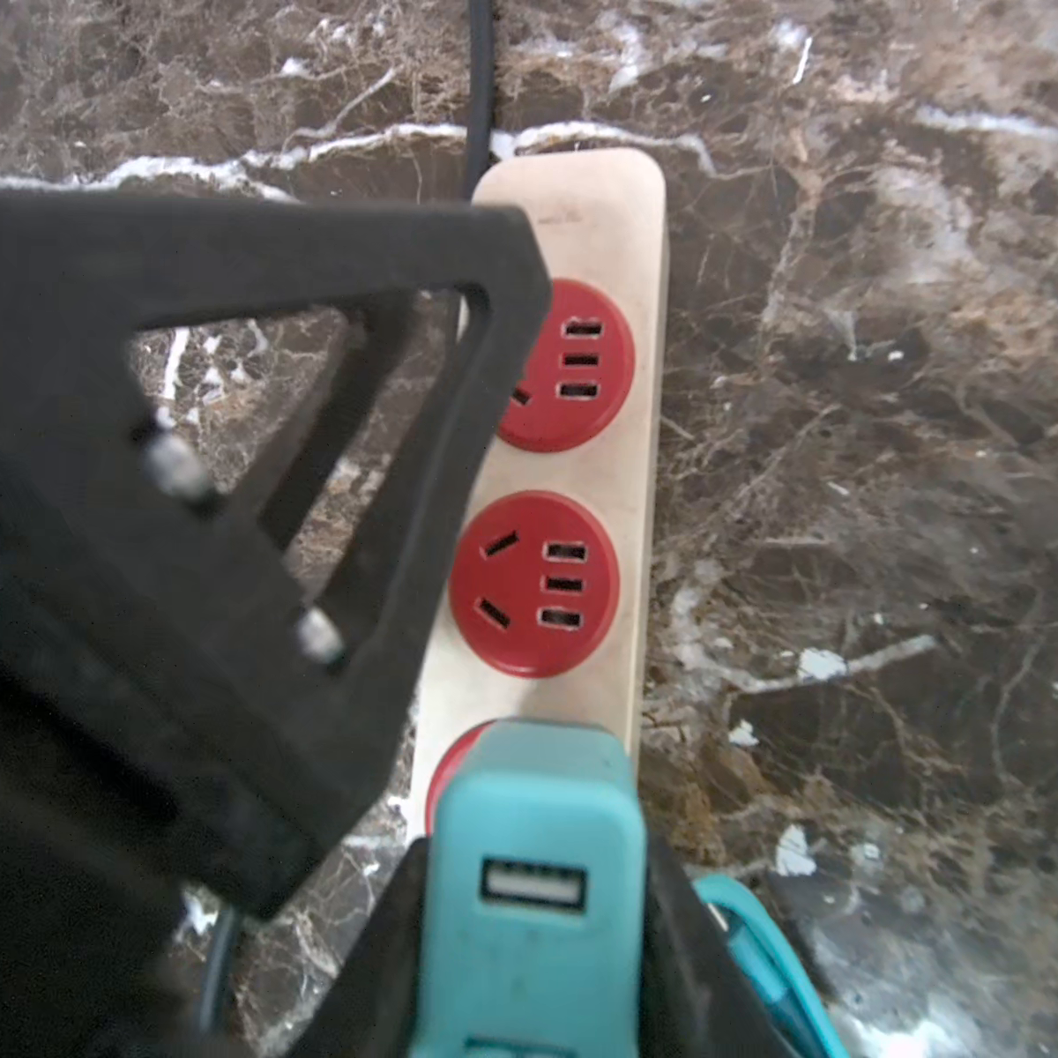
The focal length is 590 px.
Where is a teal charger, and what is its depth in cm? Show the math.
Pixel: (535, 857)
Endpoints: (427, 887), (643, 897)
Span in the image = √((643 − 427)² + (897 − 887)²) = 216 px
Physical span ≈ 2.6 cm
Distance = focal length × physical span ÷ span in the image = 590 × 2.6 ÷ 216 = 7.1 cm
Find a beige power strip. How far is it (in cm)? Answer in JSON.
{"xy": [594, 196], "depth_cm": 13.4}
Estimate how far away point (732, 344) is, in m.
0.151
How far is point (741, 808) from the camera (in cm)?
13.5
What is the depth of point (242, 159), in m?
0.203
